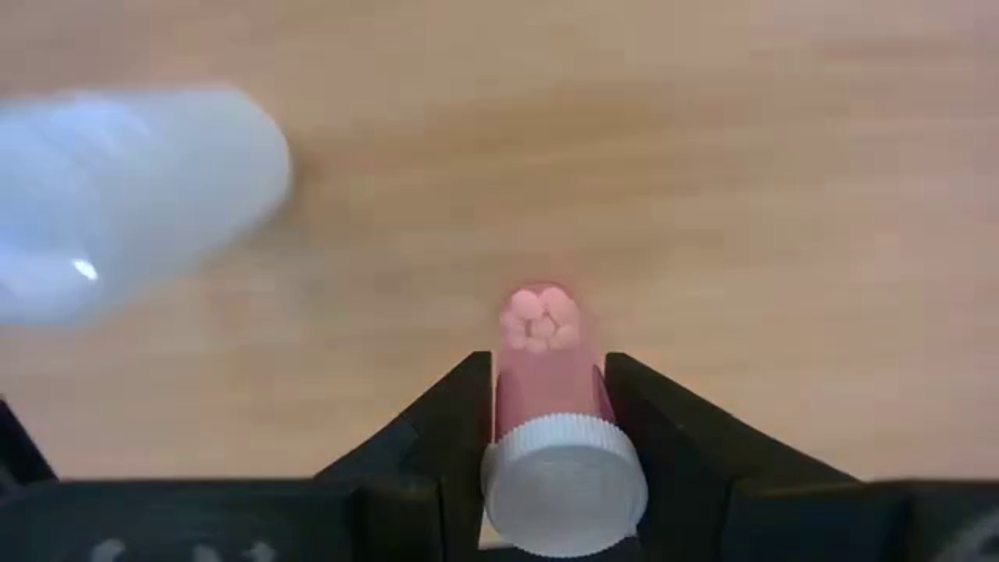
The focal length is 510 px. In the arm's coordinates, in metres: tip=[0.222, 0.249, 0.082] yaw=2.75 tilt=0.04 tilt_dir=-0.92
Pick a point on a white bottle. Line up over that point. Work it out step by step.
White bottle: at (133, 194)
Going straight down, the gripper lands at: (550, 373)
Error right in the image ≈ -0.064 m
Error up in the image ≈ 0.043 m
Image right, in the arm's axes = (cos(yaw), sin(yaw)) = (cos(2.75), sin(2.75)) = (-0.924, 0.382)
Image up, in the arm's axes = (-sin(yaw), cos(yaw)) = (-0.382, -0.924)
Move = error right · image right + error up · image up = -0.064 · (-0.924, 0.382) + 0.043 · (-0.382, -0.924) = (0.043, -0.064) m
New position = tip + move = (0.222, 0.249) + (0.043, -0.064) = (0.265, 0.185) m
Distance to move = √(0.043² + (-0.064)²) = 0.077 m
Lined up already (within 0.02 m)? 0.077 ≥ 0.02, so no
